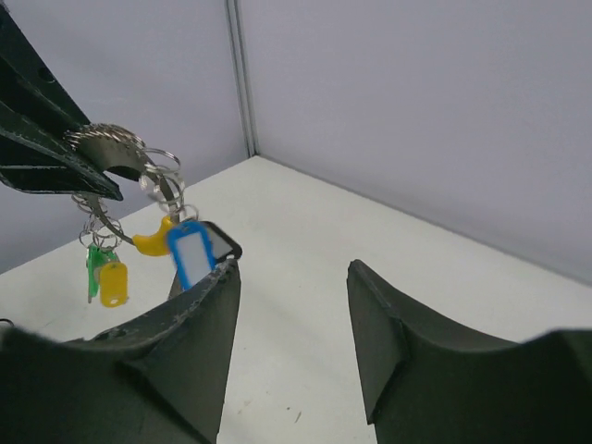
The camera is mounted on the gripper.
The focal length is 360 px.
If the yellow tag at pixel (x=114, y=272) were nudged toward the picture's centre line, which way would it travel, left or right? Right.
Should a rope on the blue tag at pixel (x=188, y=240) be pulled leftwards to centre it in the frame? No.
